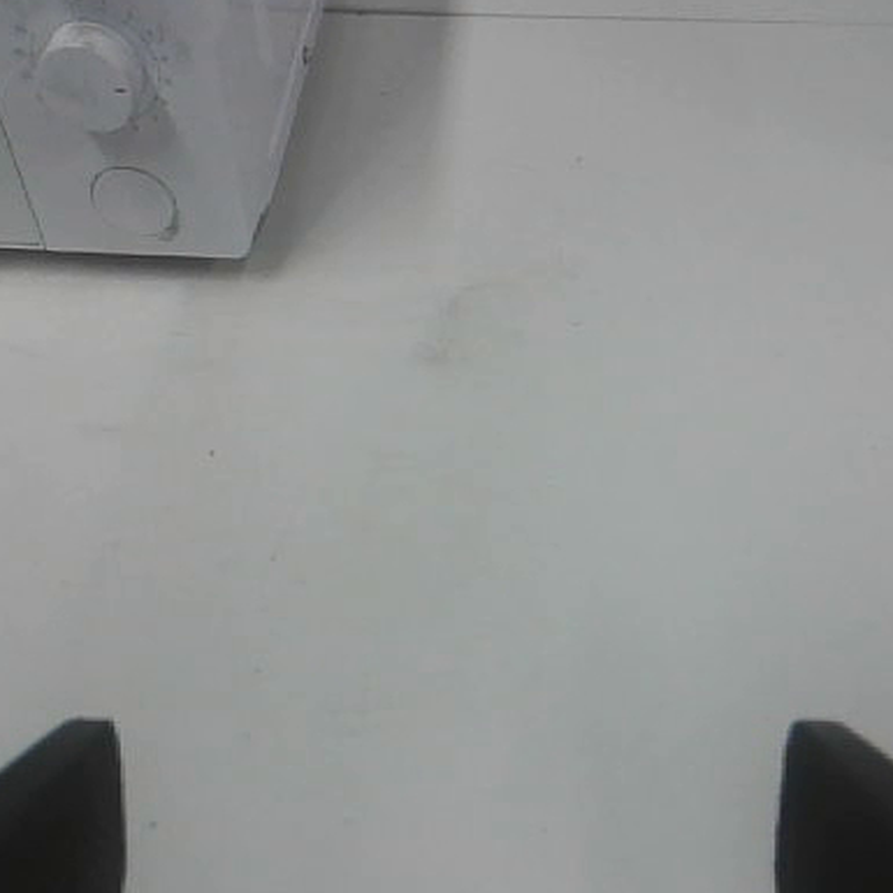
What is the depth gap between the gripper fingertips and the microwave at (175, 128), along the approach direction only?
~38.7 centimetres
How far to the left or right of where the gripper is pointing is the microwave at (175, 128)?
Left 10.4 centimetres
